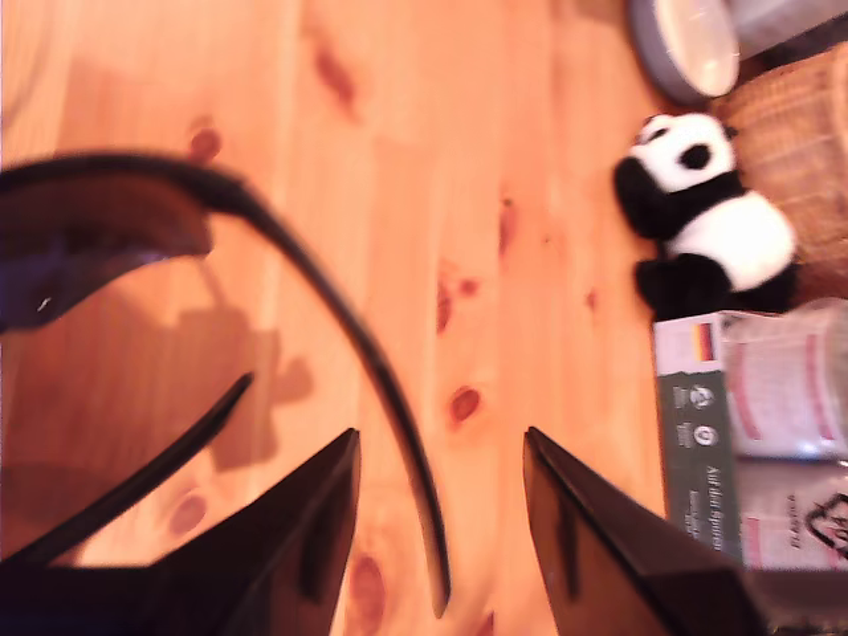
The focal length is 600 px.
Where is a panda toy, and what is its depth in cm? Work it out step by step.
Pixel: (725, 241)
Edge pixels: (682, 115), (726, 307)
Size in the image = √((726 - 682)² + (307 - 115)²) = 197 px
Actual size ≈ 14.8 cm
Depth = focal length × actual size / size in the image = 600 × 14.8 / 197 = 45.1 cm
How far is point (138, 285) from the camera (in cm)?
24.5
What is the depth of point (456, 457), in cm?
33.1
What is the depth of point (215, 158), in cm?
27.3
